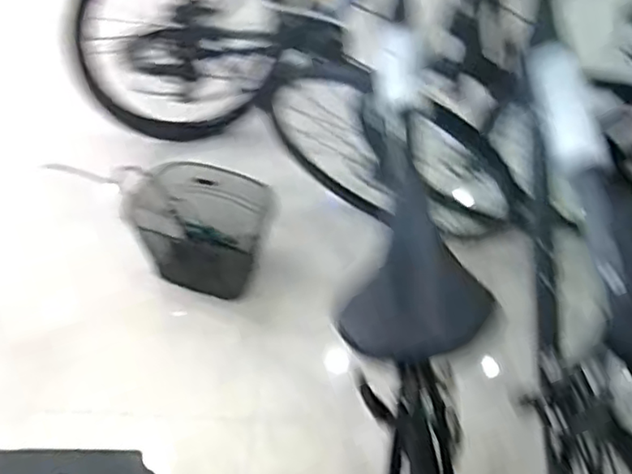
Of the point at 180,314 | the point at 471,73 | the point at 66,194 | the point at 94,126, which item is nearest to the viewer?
the point at 471,73

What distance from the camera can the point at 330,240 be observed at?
169.9cm

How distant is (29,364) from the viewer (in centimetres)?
156.5

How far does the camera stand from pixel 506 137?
4.979ft

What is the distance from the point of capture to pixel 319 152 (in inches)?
67.68

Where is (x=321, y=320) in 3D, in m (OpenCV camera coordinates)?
(0.014, 0.212, 1.648)

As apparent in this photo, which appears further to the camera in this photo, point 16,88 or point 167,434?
point 16,88

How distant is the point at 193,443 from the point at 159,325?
31.9cm

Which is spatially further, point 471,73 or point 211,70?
point 211,70

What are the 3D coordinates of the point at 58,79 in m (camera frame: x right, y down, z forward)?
(-0.947, -0.576, 2.371)

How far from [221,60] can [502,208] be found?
0.99 m

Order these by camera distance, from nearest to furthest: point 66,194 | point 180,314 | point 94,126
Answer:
point 180,314
point 66,194
point 94,126

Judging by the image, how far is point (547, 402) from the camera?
4.100ft

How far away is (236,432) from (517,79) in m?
1.02

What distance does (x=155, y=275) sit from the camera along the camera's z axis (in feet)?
5.66

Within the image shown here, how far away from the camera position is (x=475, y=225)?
1724 mm

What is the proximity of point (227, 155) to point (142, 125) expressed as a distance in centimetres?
34.7

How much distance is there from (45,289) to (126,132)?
0.76 meters

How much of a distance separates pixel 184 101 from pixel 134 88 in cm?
18.1

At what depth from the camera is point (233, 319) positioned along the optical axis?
5.517 ft

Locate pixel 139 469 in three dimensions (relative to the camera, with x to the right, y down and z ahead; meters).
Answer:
(-0.395, 0.519, 1.443)

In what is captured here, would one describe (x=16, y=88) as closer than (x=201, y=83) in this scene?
No

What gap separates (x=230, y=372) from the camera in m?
1.61
